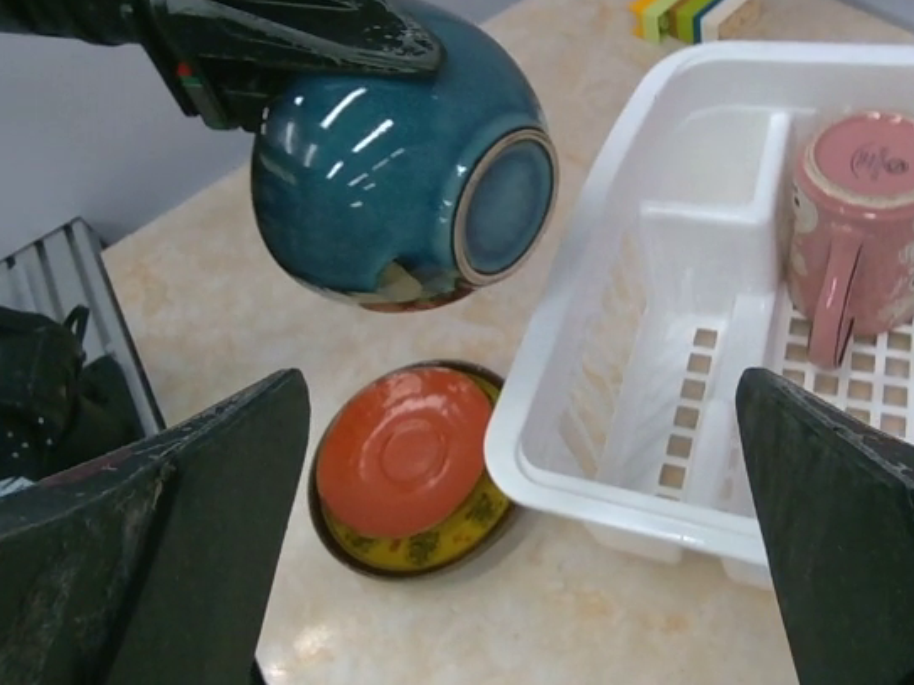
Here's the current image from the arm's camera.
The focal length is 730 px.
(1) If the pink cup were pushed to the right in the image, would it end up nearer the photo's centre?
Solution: no
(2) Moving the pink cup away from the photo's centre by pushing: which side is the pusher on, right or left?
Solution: left
